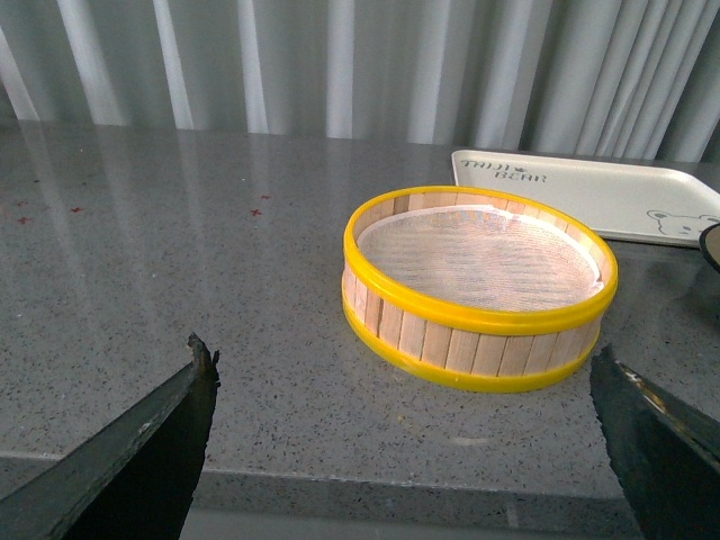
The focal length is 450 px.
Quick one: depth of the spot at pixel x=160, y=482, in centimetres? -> 7.6 centimetres
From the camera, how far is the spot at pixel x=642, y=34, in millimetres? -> 687 millimetres
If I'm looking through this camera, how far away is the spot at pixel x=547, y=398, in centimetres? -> 30.9 centimetres
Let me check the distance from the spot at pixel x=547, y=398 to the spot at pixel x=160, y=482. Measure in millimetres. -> 289 millimetres
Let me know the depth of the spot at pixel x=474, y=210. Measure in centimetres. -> 46.3 centimetres
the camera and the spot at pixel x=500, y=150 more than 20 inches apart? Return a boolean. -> True
